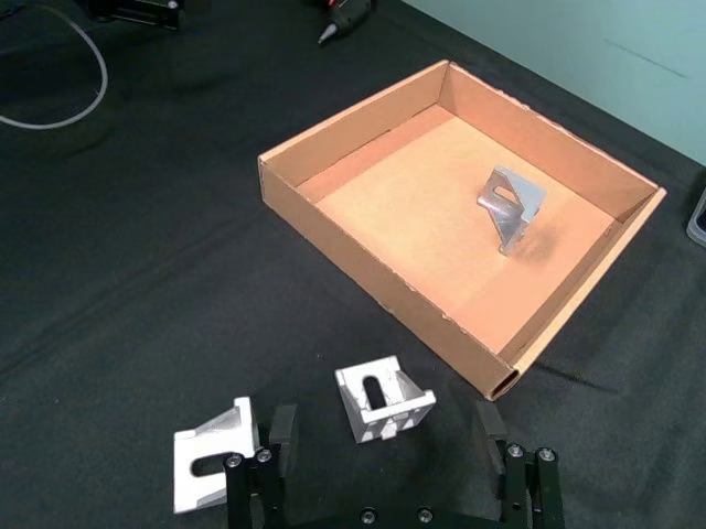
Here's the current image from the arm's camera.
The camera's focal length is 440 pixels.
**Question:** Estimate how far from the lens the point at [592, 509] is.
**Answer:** 21.4 cm

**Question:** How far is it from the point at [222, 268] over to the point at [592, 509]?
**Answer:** 24.0 cm

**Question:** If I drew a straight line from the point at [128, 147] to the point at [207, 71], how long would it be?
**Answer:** 11.5 cm

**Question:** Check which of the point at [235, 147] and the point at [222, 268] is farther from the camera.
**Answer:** The point at [235, 147]

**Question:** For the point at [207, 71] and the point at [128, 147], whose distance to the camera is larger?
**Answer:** The point at [207, 71]

